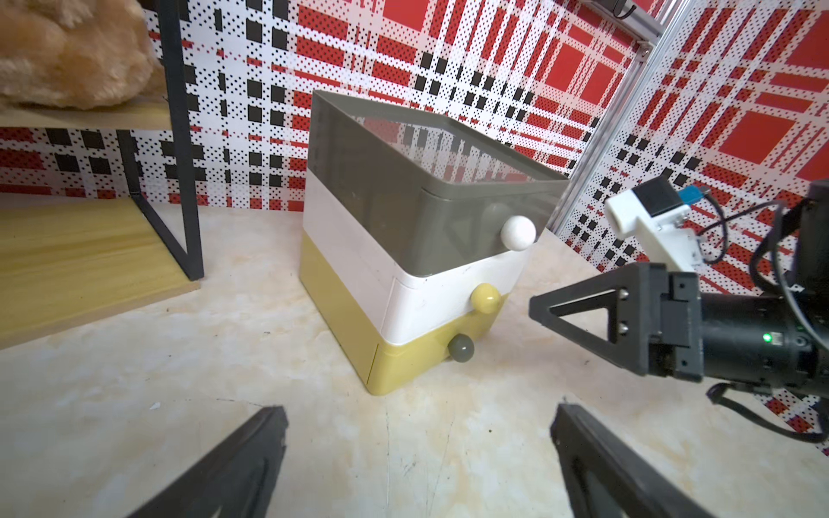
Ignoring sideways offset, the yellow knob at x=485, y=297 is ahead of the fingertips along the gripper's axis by 171 millimetres.
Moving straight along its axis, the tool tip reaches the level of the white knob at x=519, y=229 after 162 millimetres.
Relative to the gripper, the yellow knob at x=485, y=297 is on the right.
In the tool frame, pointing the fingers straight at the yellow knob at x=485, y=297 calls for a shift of 64 millimetres to the right and 72 millimetres down.
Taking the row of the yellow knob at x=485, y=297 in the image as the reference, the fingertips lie below it.
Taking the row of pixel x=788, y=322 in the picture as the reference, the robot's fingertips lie below it.
